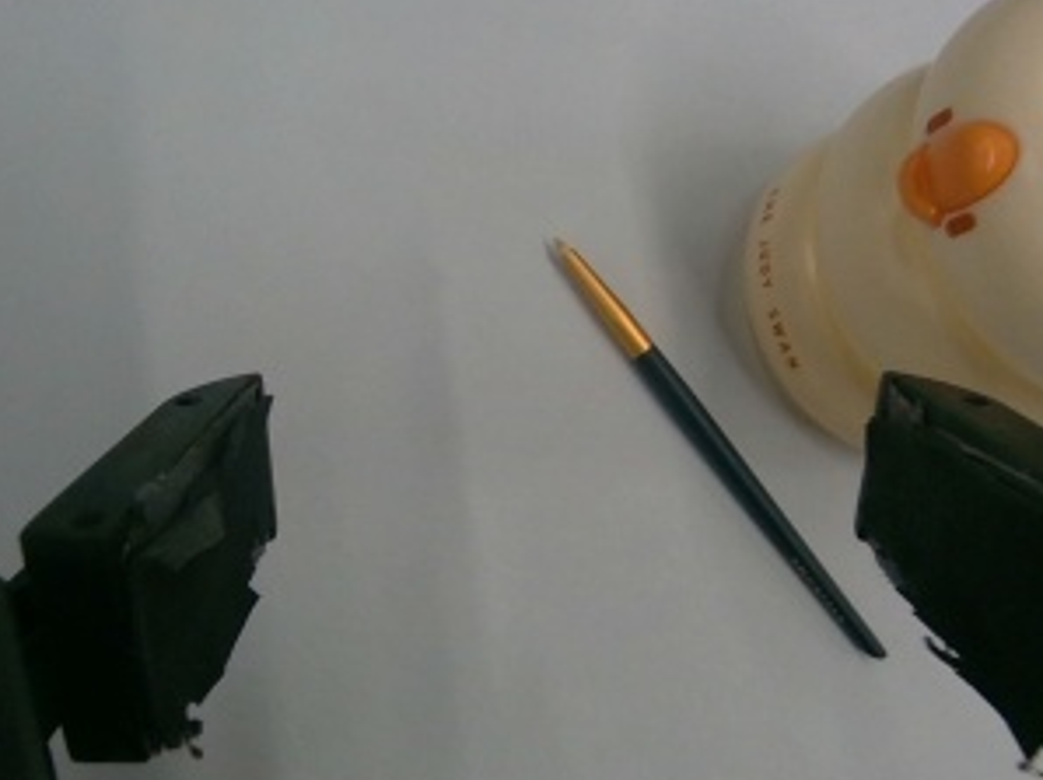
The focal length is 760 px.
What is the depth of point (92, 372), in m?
0.18
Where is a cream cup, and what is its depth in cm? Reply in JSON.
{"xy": [1016, 229], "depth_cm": 14.4}
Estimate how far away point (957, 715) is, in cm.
22.2
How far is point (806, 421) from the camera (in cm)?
22.9
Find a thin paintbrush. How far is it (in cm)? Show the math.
Pixel: (715, 442)
Endpoints: (555, 242), (877, 656)
Span in pixels = sqrt((877 - 555)^2 + (656 - 242)^2) = 524 px
Real span ≈ 15.0 cm
Distance = focal length * real span / span in pixels = 760 * 15.0 / 524 = 21.8 cm
